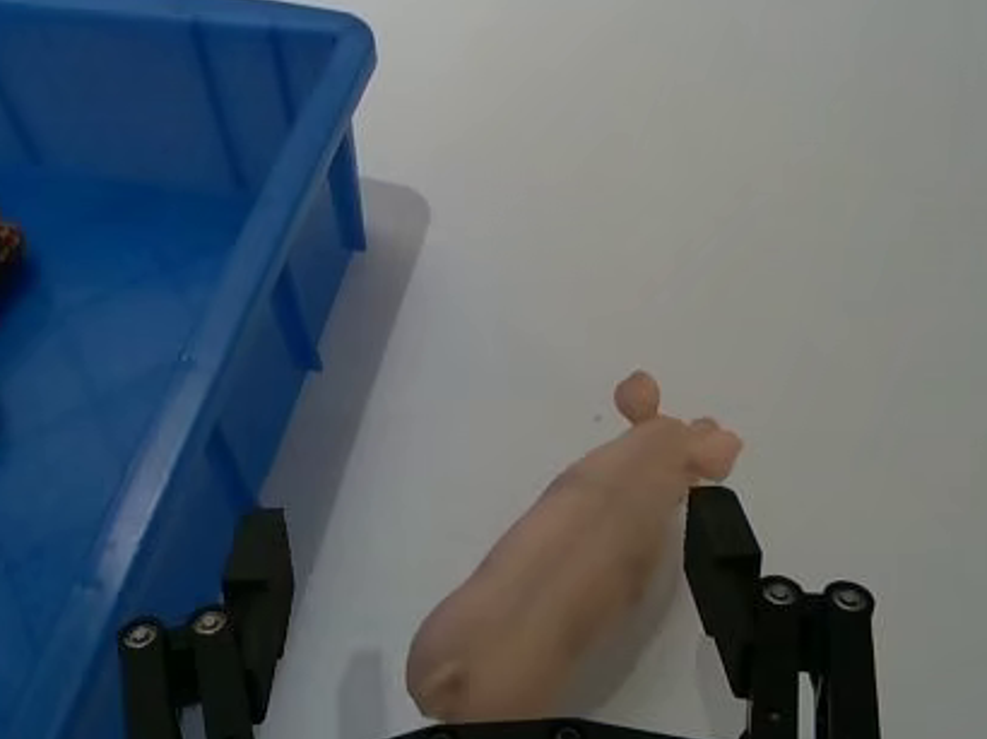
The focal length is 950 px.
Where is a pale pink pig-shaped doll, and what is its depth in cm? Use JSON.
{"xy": [494, 655], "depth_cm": 17.4}
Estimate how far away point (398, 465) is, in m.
0.256
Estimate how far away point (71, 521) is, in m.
0.244
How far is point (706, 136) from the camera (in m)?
0.339
